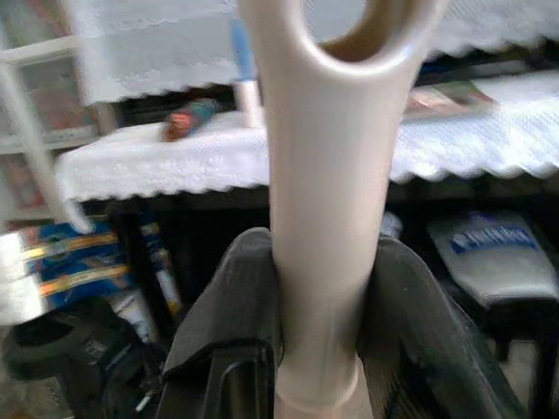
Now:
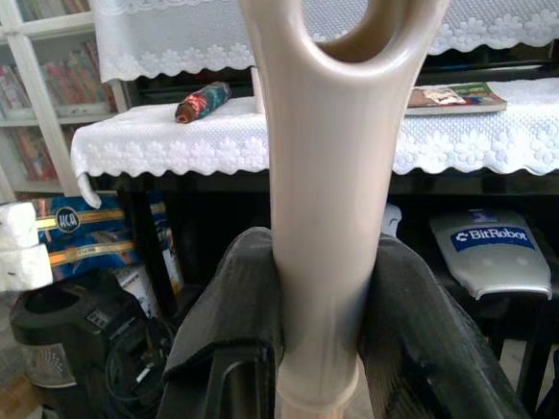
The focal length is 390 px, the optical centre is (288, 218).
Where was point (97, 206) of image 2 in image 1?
[86, 231]
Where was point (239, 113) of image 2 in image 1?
[227, 129]
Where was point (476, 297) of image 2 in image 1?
[482, 303]
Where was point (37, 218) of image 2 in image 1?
[26, 248]
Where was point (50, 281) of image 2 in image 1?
[41, 312]
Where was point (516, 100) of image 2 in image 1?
[506, 99]
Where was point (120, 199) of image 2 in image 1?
[112, 222]
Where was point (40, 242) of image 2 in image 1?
[30, 272]
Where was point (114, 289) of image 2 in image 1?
[108, 316]
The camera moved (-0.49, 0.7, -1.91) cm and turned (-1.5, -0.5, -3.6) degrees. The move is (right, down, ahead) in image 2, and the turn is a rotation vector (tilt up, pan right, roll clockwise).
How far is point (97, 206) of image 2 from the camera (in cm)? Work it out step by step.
Match in image 1: (86, 231)
Lens distortion: small
With the camera's turn undone = (86, 231) rotated by (1.5, 0.5, 3.6) degrees = (90, 208)
Disparity in x = 90 − 97 = -7 px, too small to triangulate
Depth by eye ≈ 93.3 cm
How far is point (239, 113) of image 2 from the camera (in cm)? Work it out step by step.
Match in image 1: (227, 129)
Lens distortion: small
With the camera's turn undone = (227, 129) rotated by (1.5, 0.5, 3.6) degrees = (236, 115)
Disparity in x = 236 − 239 = -3 px, too small to triangulate
Depth by eye ≈ 83.1 cm
